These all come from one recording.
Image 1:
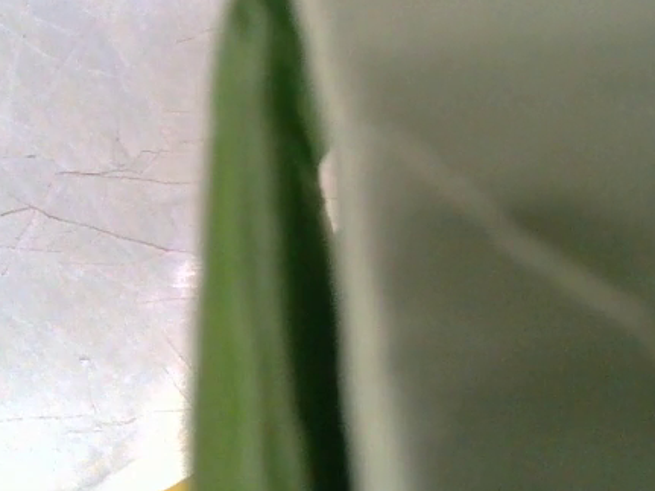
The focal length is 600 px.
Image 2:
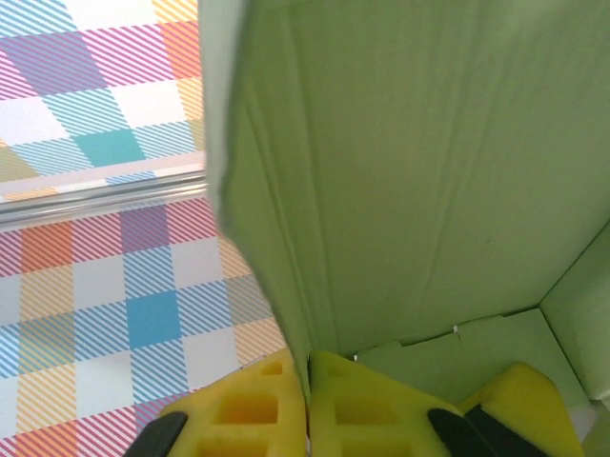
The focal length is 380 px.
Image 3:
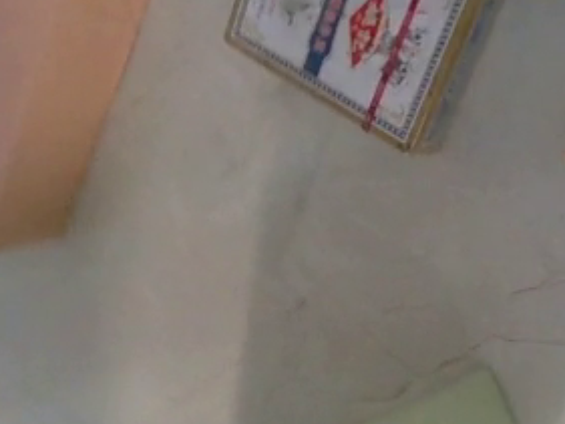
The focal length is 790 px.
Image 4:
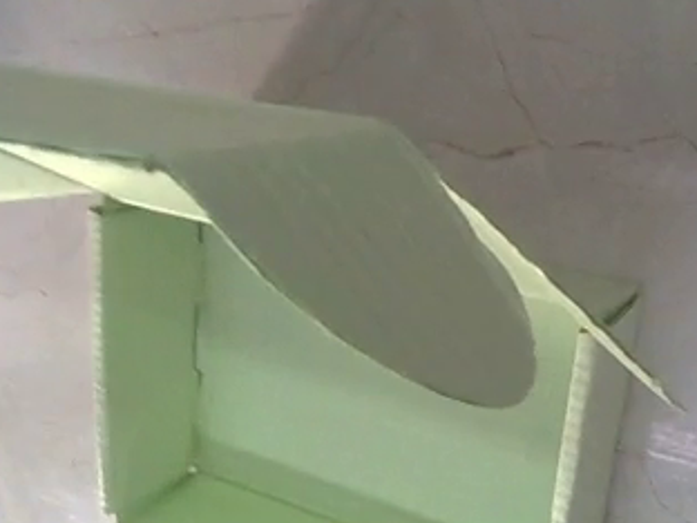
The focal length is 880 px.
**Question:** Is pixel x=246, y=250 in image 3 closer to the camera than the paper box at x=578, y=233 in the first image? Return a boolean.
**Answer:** False

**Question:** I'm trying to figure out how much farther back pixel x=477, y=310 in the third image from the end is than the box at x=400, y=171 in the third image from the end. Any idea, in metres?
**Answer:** Approx. 0.061 metres.

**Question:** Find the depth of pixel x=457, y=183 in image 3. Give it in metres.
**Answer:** Approx. 0.268 metres.

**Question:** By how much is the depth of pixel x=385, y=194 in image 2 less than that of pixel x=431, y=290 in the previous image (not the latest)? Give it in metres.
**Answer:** 0.188 metres.

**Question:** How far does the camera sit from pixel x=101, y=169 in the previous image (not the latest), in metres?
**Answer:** Approx. 0.382 metres.

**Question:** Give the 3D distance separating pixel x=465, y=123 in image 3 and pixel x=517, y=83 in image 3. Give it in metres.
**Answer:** Approx. 0.022 metres.

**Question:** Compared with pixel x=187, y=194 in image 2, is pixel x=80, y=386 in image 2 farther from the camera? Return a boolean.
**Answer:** False

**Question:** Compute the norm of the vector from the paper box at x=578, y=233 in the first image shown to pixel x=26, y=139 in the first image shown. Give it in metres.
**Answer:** Approx. 0.171 metres.

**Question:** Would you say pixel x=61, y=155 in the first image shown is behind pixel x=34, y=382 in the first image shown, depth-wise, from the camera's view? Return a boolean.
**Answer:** False

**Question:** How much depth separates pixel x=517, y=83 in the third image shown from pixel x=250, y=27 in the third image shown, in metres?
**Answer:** Approx. 0.042 metres.

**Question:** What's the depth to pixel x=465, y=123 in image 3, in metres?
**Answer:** Approx. 0.263 metres.

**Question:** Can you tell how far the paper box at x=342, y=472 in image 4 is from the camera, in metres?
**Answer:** Approx. 0.287 metres.

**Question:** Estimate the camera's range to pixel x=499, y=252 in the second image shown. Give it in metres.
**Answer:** Approx. 0.121 metres.

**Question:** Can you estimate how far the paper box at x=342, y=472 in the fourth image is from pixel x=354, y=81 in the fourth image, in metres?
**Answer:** Approx. 0.125 metres.

